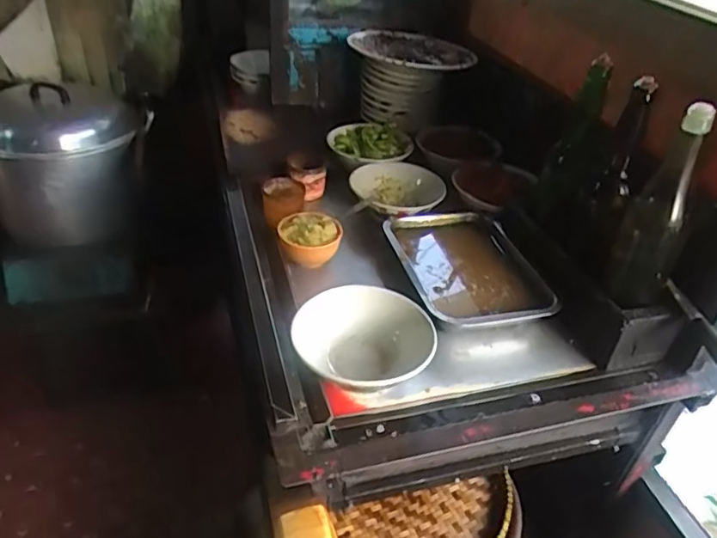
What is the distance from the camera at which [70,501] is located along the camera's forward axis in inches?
53.92

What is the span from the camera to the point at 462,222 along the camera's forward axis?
2.868ft

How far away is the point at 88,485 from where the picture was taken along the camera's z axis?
1.400m

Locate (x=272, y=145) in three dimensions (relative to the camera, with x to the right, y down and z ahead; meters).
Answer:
(-0.158, -0.225, 1.047)

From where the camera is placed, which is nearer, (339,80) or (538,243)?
(538,243)

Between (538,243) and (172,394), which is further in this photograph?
(172,394)

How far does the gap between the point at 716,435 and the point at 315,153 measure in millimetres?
1464

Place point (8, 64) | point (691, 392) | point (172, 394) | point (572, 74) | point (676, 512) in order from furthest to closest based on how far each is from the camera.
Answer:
1. point (172, 394)
2. point (8, 64)
3. point (572, 74)
4. point (676, 512)
5. point (691, 392)

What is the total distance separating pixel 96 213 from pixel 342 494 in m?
0.999

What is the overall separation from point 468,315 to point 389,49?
0.567 metres

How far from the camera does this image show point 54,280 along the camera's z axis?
4.430 feet

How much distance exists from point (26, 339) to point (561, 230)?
1474 millimetres

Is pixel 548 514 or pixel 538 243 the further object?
pixel 548 514

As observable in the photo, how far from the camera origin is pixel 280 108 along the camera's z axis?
108.4 centimetres

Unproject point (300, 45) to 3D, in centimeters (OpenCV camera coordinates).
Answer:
(-10.3, -39.6, 101.8)

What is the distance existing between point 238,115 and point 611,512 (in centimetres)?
93.8

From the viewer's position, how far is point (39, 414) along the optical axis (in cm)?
171.8

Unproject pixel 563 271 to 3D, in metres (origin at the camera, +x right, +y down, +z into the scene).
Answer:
(0.276, 0.003, 0.772)

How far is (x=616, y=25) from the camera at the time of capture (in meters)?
0.875

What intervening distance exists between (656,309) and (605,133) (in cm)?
21.6

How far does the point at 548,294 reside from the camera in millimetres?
745

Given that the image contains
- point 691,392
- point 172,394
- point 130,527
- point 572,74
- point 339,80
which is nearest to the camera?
point 691,392

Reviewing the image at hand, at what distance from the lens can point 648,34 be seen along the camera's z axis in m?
0.869
